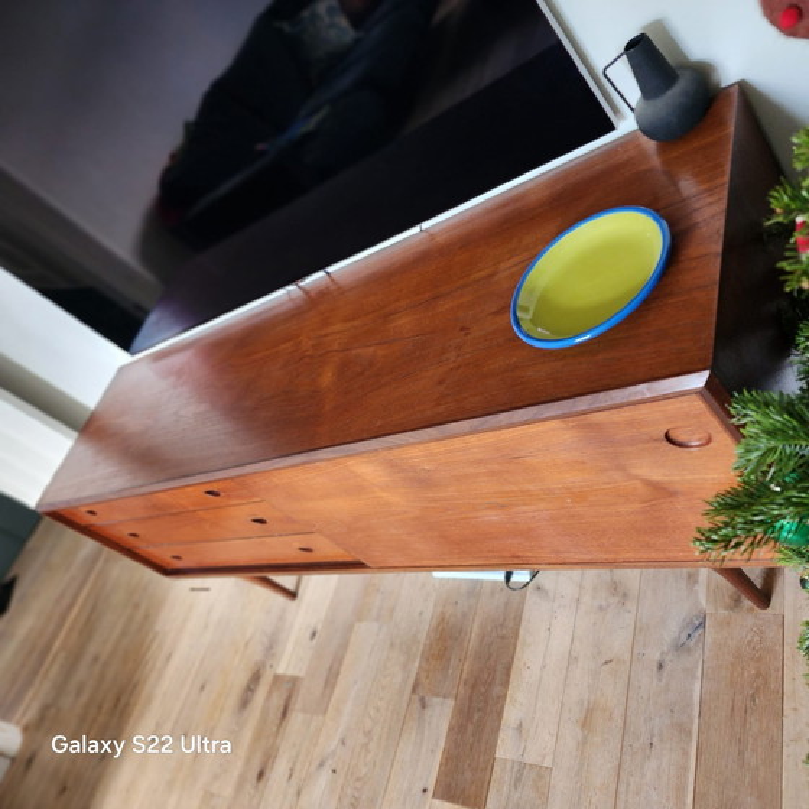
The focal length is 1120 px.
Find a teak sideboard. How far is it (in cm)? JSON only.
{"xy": [451, 393], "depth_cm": 190.3}
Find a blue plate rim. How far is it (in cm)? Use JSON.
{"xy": [621, 309], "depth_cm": 172.2}
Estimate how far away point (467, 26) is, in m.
1.970
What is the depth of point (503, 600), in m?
2.603
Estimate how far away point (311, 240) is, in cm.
248.6
